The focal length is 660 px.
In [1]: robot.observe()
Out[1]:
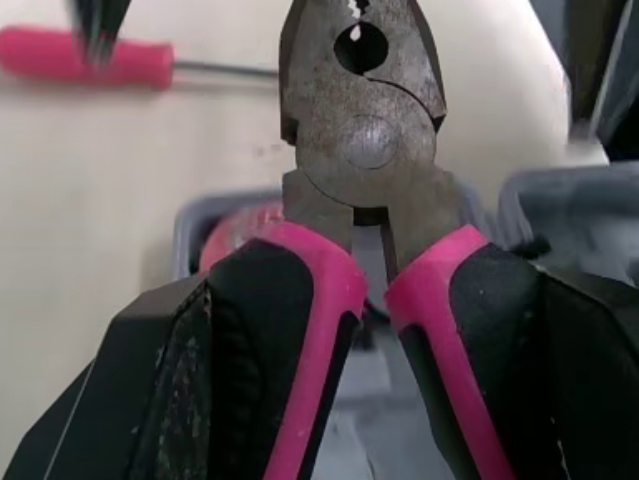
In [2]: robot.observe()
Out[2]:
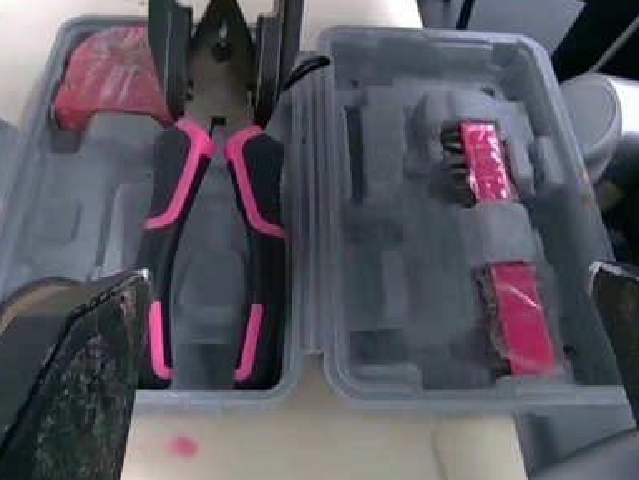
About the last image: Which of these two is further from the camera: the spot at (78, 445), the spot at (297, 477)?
The spot at (297, 477) lies farther out.
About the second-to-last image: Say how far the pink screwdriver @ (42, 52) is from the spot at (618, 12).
28.2 centimeters
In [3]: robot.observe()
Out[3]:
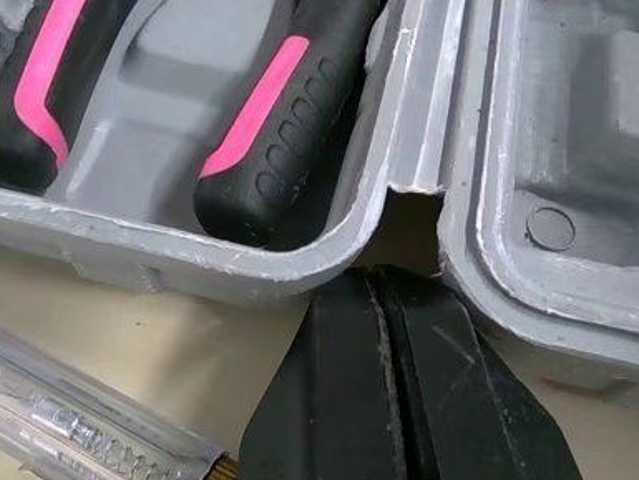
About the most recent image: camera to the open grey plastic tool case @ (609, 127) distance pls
Looks like 10.0 centimeters.
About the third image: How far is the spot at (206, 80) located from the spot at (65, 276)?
~3.8 centimeters
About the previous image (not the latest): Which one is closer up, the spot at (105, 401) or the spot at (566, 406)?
The spot at (105, 401) is nearer.
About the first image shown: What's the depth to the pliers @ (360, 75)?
I'd say 10.0 centimeters.
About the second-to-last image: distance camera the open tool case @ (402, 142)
That's 28.7 centimeters.
